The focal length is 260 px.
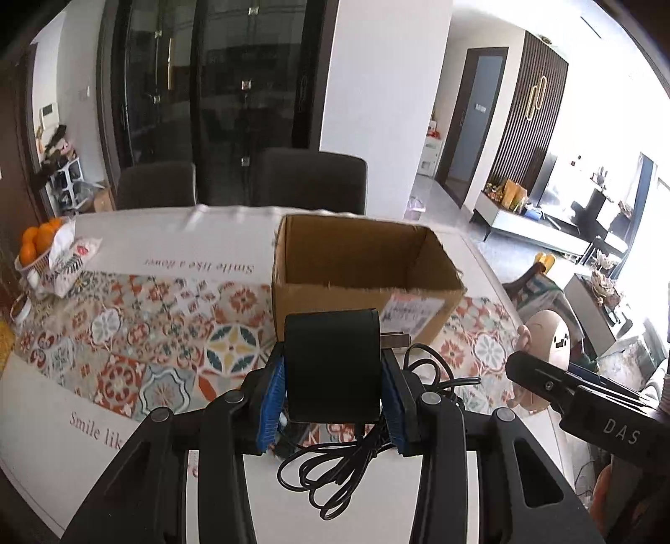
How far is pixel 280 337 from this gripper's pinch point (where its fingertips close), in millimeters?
227

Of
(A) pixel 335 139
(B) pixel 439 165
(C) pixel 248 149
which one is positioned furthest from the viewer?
(B) pixel 439 165

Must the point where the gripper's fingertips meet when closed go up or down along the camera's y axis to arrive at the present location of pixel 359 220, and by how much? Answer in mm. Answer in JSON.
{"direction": "up", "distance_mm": 131}

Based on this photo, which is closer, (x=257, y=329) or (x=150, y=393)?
(x=150, y=393)

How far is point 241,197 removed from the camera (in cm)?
160.9

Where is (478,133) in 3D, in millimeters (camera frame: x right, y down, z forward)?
(2049, -2112, 2718)

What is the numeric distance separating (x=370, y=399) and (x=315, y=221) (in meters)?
0.309

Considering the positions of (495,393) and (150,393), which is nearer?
(150,393)

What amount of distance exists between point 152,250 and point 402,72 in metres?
1.402

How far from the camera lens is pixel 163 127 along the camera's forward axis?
120.4 cm

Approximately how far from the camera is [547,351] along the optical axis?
0.364 feet

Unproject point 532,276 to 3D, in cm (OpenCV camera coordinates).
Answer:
(54.6, -2.1, 54.8)

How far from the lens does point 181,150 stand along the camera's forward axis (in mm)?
1335

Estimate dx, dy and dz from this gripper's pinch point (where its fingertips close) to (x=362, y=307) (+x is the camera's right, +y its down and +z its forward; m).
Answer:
(0.035, -0.008, 0.169)

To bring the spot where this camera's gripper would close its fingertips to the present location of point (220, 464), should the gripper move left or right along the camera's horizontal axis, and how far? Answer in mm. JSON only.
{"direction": "left", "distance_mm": 28}

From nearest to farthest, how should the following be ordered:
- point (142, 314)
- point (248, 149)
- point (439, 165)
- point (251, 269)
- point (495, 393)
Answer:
point (495, 393)
point (142, 314)
point (251, 269)
point (248, 149)
point (439, 165)

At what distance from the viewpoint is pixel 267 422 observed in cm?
7.4

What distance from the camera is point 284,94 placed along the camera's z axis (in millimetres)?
1149

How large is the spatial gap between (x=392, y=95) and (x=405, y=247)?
1186 mm

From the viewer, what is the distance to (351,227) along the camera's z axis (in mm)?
387

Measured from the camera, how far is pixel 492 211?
2.048 meters

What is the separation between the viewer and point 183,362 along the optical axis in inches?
13.11

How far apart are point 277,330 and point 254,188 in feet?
2.168

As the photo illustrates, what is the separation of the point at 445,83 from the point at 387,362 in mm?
4218

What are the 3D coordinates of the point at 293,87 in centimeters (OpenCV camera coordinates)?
(-21.7, -110.9, 112.3)

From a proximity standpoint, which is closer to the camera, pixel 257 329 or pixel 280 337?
pixel 280 337

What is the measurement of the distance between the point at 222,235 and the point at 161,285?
19.6 centimetres
